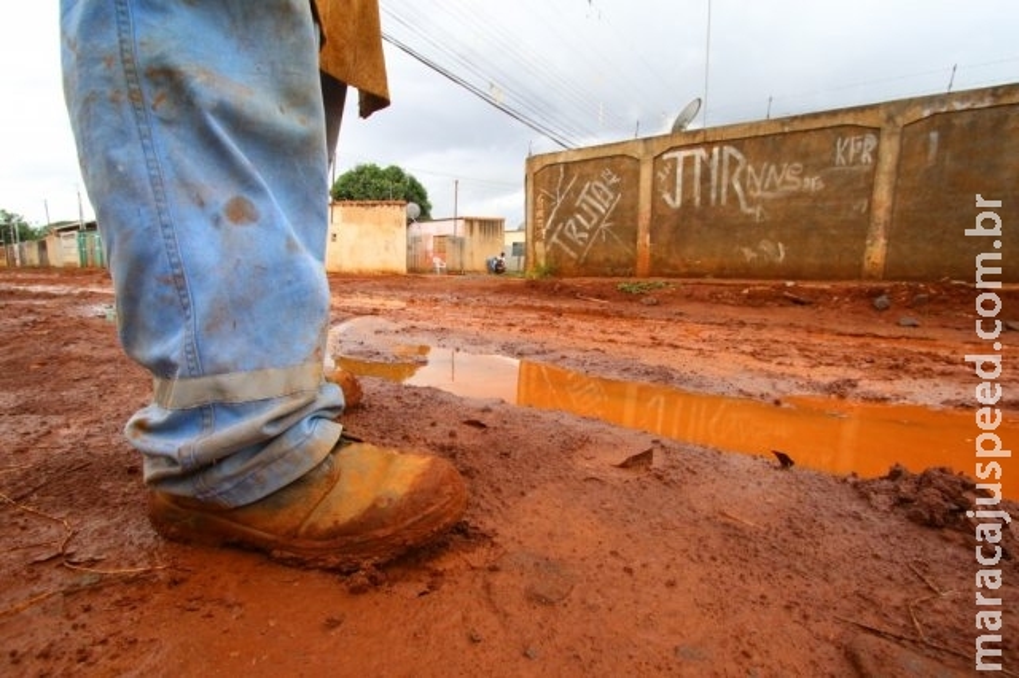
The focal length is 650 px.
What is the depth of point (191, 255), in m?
0.548
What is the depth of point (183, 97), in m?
0.548
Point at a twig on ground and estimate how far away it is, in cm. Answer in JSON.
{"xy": [113, 572], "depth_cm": 56.3}
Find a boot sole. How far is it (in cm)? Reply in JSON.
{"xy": [304, 549], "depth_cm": 57.6}
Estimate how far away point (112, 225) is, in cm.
54.6
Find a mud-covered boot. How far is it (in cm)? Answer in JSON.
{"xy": [330, 510], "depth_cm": 58.5}
